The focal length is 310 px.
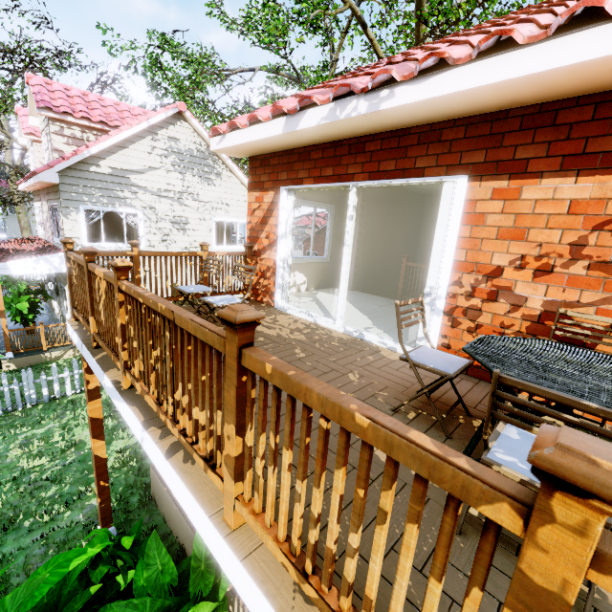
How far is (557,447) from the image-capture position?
0.54 m

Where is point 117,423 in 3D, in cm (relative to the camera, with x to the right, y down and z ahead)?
(-490, 304, 794)

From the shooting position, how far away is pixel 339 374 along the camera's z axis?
3229mm

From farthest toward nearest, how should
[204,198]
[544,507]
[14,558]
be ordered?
[204,198] → [14,558] → [544,507]

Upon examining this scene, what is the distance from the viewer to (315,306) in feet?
19.9

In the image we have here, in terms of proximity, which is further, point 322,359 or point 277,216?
point 277,216

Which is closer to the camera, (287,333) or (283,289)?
(287,333)

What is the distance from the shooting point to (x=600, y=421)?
2.71 meters

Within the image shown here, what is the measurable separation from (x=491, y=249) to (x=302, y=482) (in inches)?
120

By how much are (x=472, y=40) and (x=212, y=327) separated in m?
3.55

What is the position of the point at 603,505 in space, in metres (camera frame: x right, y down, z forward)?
(0.48, 0.32, 0.49)

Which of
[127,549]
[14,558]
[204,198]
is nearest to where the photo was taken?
[127,549]

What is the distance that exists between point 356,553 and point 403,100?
3517mm

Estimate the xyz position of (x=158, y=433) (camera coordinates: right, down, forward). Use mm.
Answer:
(-1025, 886, 2123)

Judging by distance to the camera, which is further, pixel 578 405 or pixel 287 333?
pixel 287 333

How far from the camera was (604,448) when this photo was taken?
53cm

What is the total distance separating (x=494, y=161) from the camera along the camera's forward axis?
3.03 m

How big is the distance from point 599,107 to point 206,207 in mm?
13378

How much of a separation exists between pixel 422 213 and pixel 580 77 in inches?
310

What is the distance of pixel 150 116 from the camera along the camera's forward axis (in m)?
11.1

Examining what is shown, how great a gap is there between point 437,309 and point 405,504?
92.9 inches

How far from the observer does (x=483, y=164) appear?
122 inches

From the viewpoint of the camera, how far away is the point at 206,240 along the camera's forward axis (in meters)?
14.0
